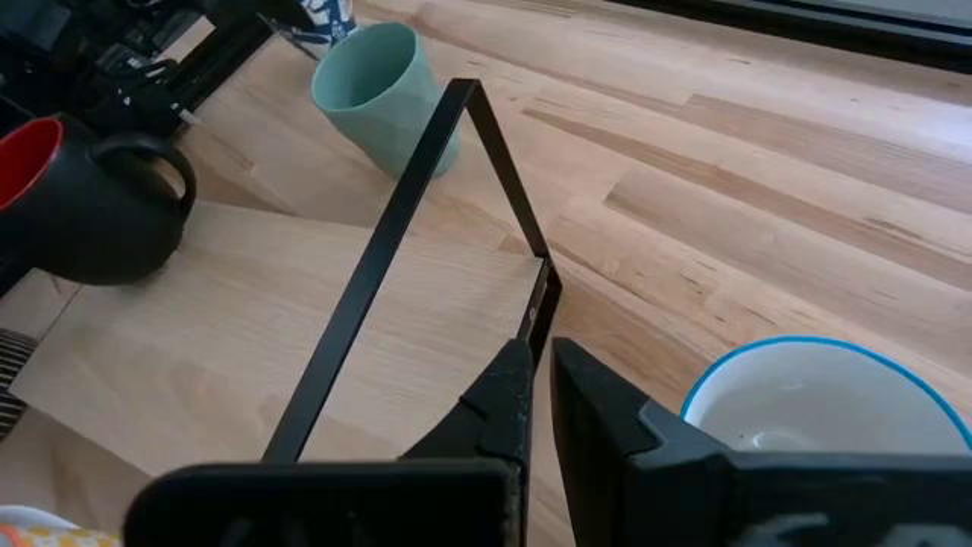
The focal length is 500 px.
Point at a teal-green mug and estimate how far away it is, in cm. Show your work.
Position in the image: (386, 122)
Edge pixels: (344, 135), (422, 50)
Apparent span = sqrt((422 - 344)^2 + (135 - 50)^2) = 115 px
Real span: about 8.1 cm
Distance = focal length * real span / apparent span = 500 * 8.1 / 115 = 35.2 cm
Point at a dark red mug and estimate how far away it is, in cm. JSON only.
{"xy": [93, 211], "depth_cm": 33.3}
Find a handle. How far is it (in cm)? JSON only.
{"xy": [126, 142], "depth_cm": 34.5}
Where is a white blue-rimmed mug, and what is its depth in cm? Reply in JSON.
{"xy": [808, 394], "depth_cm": 19.4}
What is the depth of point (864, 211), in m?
0.288
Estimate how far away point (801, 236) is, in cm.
29.4
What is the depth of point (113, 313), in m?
0.393
